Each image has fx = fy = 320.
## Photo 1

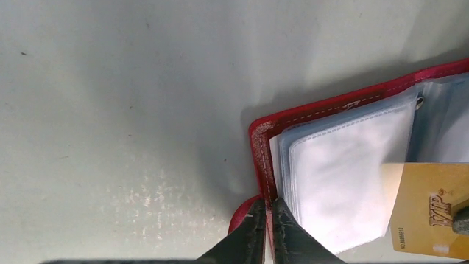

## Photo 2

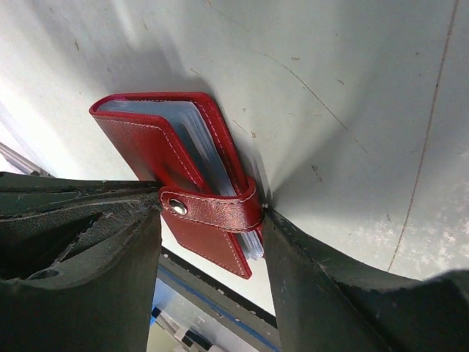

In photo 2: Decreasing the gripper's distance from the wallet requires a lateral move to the left.
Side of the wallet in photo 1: right.
